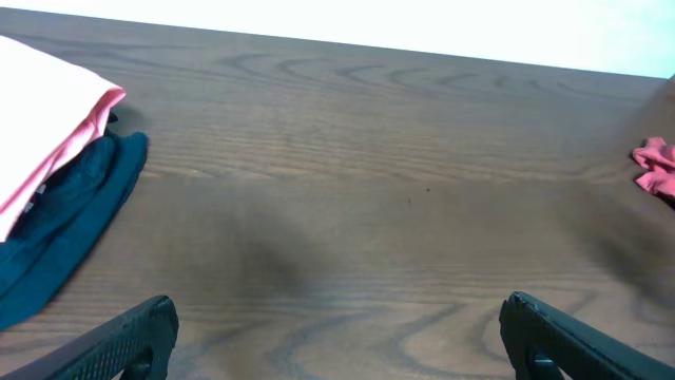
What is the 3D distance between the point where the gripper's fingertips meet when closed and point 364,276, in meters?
0.301

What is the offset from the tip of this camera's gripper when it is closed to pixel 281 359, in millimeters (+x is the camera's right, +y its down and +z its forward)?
(-55, 125, 226)

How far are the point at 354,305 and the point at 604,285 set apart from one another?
0.337 metres

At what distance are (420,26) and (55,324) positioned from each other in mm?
721

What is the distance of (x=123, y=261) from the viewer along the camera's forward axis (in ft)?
1.143

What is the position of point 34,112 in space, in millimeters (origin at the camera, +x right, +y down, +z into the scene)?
(-281, -72, 312)

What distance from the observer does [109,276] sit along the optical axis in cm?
33.7

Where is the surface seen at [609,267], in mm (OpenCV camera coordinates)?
(365, 104, 460)

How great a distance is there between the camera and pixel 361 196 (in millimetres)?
456

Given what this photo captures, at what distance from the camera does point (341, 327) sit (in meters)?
0.349

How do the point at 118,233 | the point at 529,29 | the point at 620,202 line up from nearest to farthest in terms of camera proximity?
the point at 118,233, the point at 620,202, the point at 529,29

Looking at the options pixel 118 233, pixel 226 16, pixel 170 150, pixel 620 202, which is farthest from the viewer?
pixel 226 16

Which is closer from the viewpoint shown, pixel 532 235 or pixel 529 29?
pixel 532 235

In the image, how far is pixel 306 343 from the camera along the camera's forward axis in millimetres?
334

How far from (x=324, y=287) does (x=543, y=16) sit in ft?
2.352

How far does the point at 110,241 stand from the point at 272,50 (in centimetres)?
42.4

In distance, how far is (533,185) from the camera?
0.531 m

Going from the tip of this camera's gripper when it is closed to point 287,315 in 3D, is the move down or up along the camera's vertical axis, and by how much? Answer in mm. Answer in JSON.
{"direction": "down", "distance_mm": 92}

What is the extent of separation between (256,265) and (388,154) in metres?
0.254

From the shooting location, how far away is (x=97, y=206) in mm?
361

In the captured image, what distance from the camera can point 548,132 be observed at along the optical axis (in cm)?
62.6

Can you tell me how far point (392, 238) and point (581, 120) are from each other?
20.35 inches

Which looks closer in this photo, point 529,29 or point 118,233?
point 118,233

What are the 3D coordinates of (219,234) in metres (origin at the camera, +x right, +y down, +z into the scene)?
(-0.136, 0.050, 0.386)

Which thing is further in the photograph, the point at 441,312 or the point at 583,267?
the point at 583,267

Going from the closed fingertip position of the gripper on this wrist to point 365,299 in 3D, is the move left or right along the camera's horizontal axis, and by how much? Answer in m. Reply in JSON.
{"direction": "right", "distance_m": 0.029}

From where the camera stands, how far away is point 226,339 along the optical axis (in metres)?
0.322
